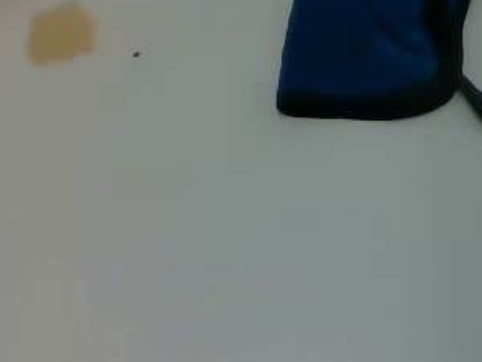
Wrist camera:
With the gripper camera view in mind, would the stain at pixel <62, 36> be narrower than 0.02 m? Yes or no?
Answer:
No
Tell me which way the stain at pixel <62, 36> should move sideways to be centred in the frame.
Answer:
right
